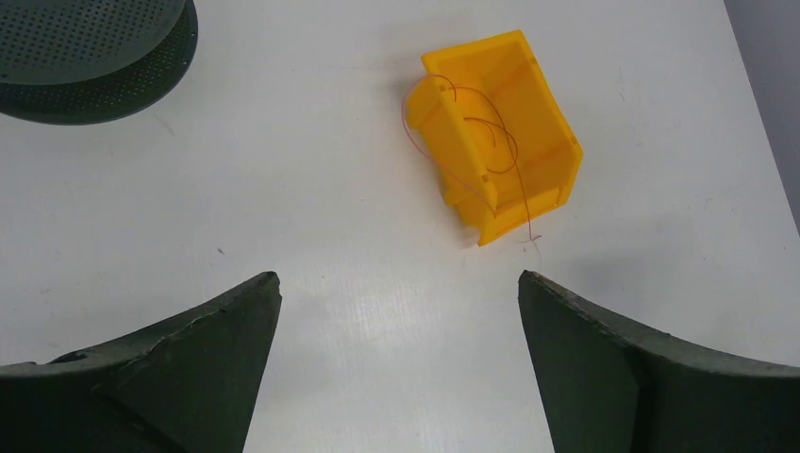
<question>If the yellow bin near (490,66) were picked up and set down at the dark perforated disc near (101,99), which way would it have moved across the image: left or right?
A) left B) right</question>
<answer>A</answer>
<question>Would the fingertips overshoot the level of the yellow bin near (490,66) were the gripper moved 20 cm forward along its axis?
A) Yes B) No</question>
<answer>B</answer>
